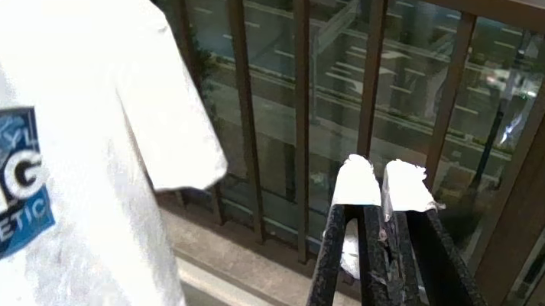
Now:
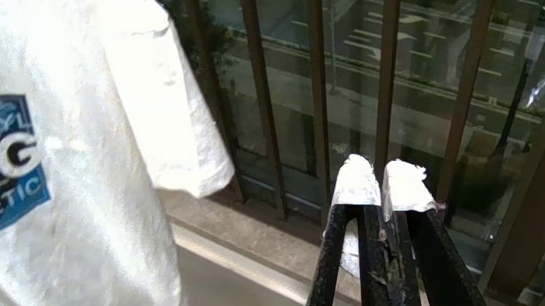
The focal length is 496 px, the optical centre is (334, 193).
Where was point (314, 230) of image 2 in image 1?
[290, 254]
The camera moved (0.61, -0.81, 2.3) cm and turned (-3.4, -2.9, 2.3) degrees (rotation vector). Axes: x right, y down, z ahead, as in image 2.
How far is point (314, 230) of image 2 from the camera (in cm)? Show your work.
Match in image 1: (290, 254)
Lens distortion: small
Without the rotation = (290, 254) rotated by (3.4, 2.9, -2.3) degrees = (317, 225)
Disparity in y = 225 − 230 = -5 px, too small to triangulate
Depth by eye ≈ 124.5 cm
